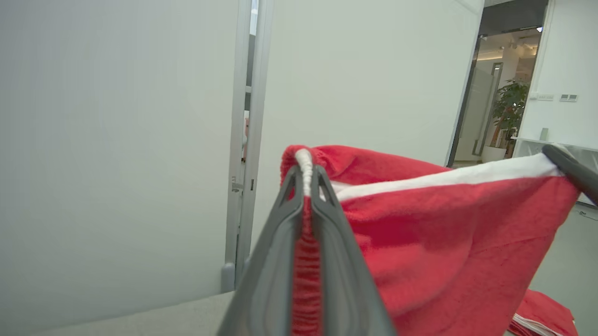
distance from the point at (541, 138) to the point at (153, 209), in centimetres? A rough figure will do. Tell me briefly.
distance from the point at (541, 138) to the point at (153, 209) is roughly 398 cm
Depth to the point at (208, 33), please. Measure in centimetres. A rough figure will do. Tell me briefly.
Relative to the camera, the point at (208, 33) sits at a depth of 52 cm.
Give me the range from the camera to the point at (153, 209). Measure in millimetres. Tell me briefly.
The distance from the camera to the point at (153, 209) is 542 mm.
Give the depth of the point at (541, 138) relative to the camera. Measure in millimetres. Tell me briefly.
Relative to the camera, the point at (541, 138) sits at a depth of 2692 mm.
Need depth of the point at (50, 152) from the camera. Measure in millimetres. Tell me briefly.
In camera coordinates, the point at (50, 152) has a depth of 423 mm.
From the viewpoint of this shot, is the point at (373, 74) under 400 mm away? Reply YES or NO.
NO.
